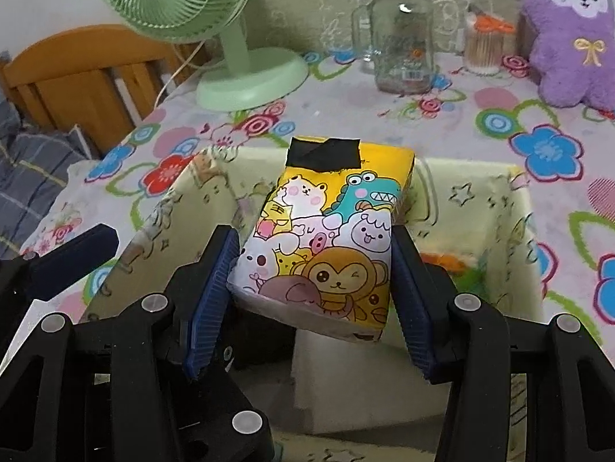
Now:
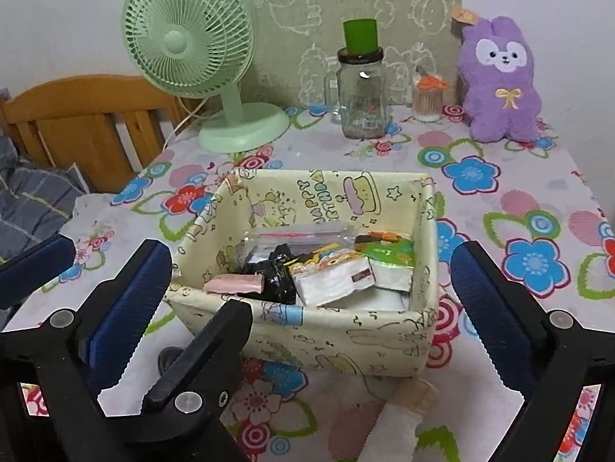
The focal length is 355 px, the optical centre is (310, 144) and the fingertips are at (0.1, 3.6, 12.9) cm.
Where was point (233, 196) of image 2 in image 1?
[203, 189]
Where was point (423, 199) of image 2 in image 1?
[516, 214]
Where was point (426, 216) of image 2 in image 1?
[526, 249]
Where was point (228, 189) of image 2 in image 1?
[194, 180]
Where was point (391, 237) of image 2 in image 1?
[450, 263]
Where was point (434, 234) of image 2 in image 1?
[538, 276]
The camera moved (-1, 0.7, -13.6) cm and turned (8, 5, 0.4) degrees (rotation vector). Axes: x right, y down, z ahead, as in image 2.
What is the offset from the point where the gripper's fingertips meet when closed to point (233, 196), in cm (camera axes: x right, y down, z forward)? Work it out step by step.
Match in image 1: (203, 189)
Lens distortion: small
Corrected for the turn = (203, 189) rotated by (-8, -5, -0.4) degrees = (165, 244)
Parallax in x = 165 - 233 = -68 px
Pixels from centre = 165 - 310 = -145 px
Depth = (focal length * move right - pixels from centre * move ahead) / parallax = (355 * (-1) - (-145) * (-13.6)) / (-68) = (-355 - 1972) / (-68) = -2327 / (-68) = 34.2 cm
Right of the camera ~ -7.6 cm
Down from the camera ~ 5.1 cm
Offset = (right, down, depth) - fingertips = (-7.6, 5.1, 34.2) - (0.1, 3.6, 12.9) = (-7.7, 1.5, 21.3) cm
Is that point where the fingertips would close? no
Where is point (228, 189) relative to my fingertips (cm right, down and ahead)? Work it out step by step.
Match in image 1: (194, 180)
Lens distortion: small
Corrected for the turn = (194, 180) rotated by (-8, -5, -0.4) degrees = (156, 234)
Parallax in x = 156 - 228 = -72 px
Pixels from centre = 156 - 310 = -154 px
Depth = (focal length * move right - pixels from centre * move ahead) / parallax = (355 * (-1) - (-154) * (-13.6)) / (-72) = (-355 - 2094.4) / (-72) = -2449.4 / (-72) = 34.0 cm
Right of the camera ~ -8.0 cm
Down from the camera ~ 4.4 cm
Offset = (right, down, depth) - fingertips = (-8.0, 4.4, 34.0) - (0.1, 3.6, 12.9) = (-8.1, 0.8, 21.1) cm
Is that point where the fingertips would close? no
